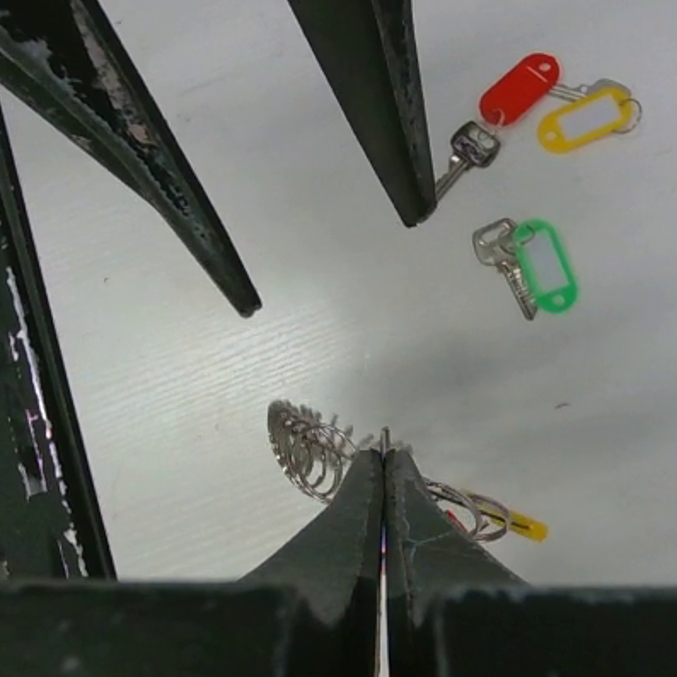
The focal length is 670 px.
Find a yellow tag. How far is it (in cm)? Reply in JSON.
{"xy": [589, 120], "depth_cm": 33.5}
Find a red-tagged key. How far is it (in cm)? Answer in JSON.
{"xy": [524, 86], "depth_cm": 34.0}
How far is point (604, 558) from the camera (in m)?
0.306
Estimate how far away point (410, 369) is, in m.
0.327
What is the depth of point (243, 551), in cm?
32.1
